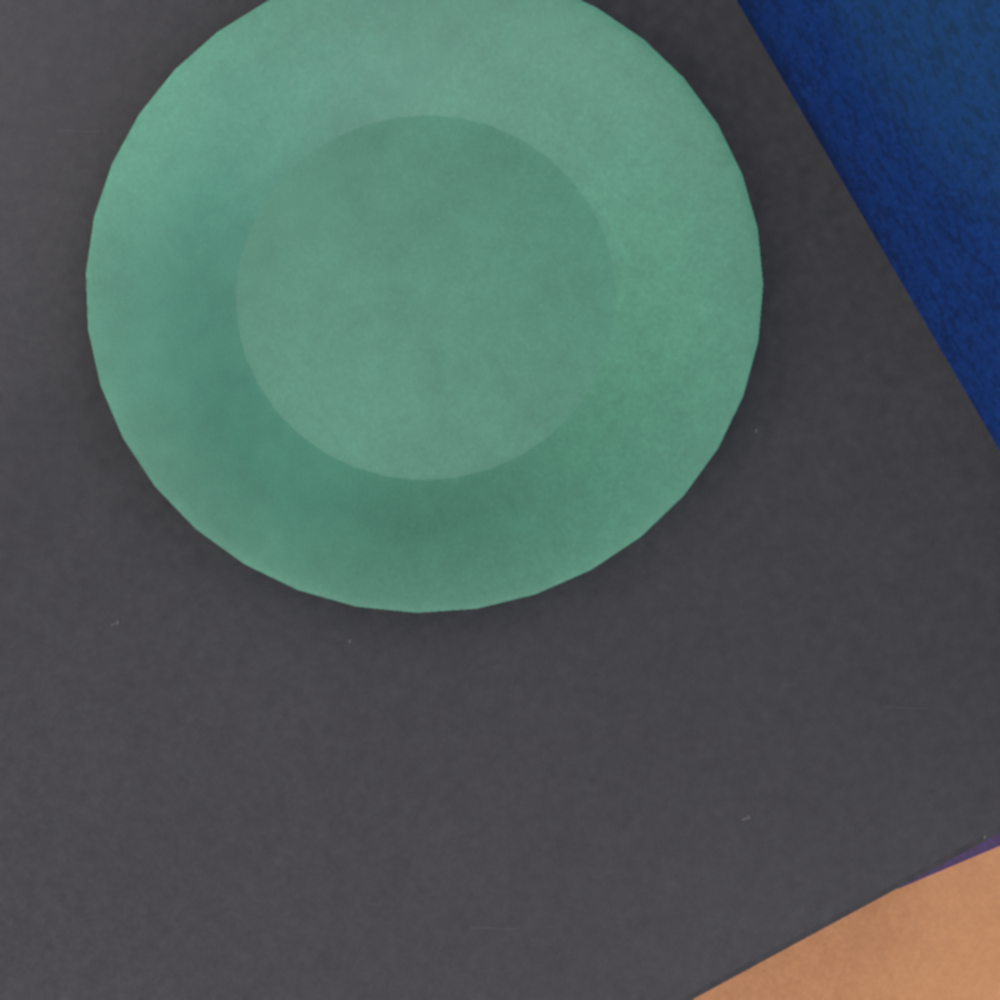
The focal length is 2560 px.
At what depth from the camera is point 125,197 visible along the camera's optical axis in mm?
863

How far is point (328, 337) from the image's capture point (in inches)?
34.24

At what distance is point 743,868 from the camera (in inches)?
32.90

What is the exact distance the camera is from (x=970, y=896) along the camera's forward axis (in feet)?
4.721

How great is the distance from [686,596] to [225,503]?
0.513 feet

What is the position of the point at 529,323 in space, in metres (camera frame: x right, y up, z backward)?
(0.010, 0.060, -0.871)

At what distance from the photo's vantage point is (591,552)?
83.6cm

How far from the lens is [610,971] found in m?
0.828

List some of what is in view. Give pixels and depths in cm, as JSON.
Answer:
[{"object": "plate", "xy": [424, 294], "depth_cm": 87.3}]

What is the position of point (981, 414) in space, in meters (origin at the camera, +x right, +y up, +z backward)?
(0.163, 0.029, -0.866)

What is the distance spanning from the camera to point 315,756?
0.843m

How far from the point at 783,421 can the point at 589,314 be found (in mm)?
75

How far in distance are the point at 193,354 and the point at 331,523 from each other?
0.248ft

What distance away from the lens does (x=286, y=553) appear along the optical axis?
838 millimetres

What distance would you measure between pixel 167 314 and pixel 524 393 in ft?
0.405
